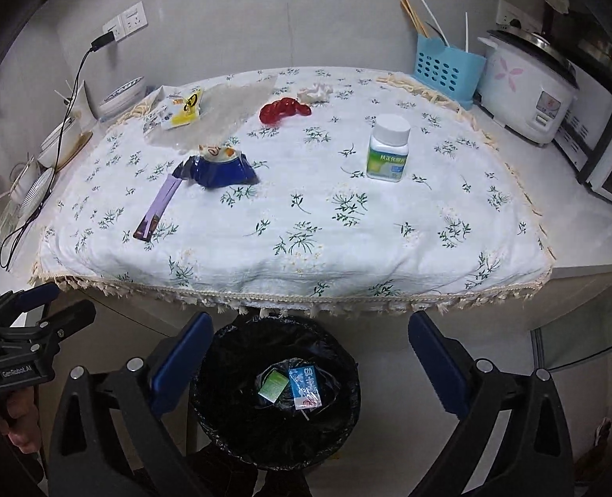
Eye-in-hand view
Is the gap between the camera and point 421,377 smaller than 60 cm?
Nope.

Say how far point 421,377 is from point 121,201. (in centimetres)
Approximately 111.2 cm.

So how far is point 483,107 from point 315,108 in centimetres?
Approximately 40.6 cm.

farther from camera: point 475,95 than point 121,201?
Yep.

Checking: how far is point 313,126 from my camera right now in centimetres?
Approximately 31.9 cm.

